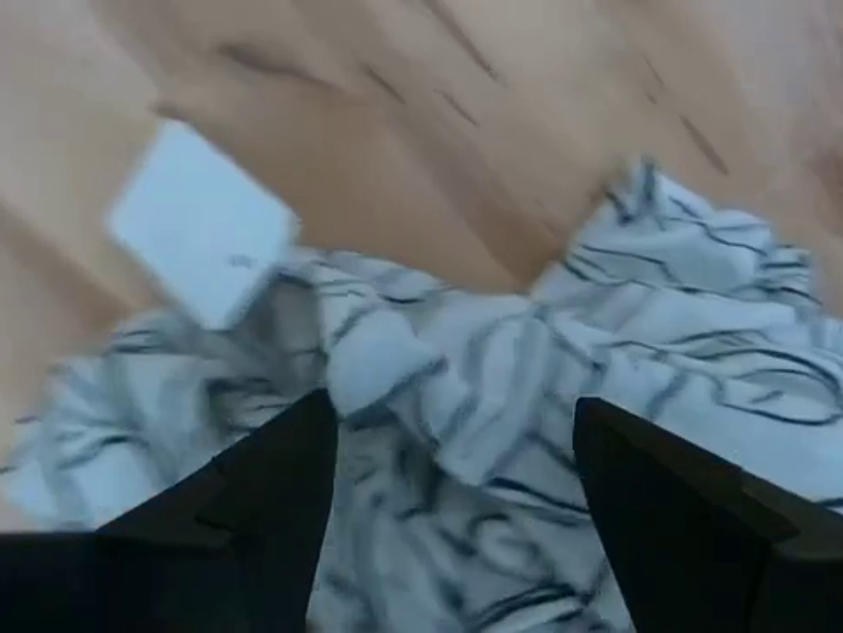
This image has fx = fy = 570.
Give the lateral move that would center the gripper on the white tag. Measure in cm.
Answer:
Left 5.9 cm
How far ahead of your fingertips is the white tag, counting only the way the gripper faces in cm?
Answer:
4.0 cm
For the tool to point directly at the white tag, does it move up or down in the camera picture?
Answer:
Up
